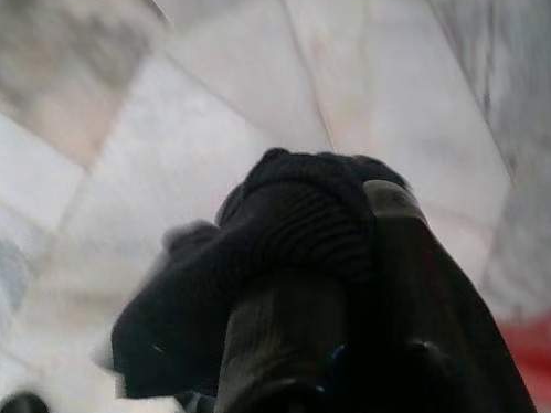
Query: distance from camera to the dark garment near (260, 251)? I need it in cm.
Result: About 6.0 cm
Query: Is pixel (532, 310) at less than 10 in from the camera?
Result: No
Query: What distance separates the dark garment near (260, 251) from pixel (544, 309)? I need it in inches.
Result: About 29.2 in
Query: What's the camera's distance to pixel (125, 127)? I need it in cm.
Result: About 70.7 cm
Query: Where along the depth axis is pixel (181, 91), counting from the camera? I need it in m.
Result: About 0.719 m
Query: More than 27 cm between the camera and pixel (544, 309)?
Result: Yes
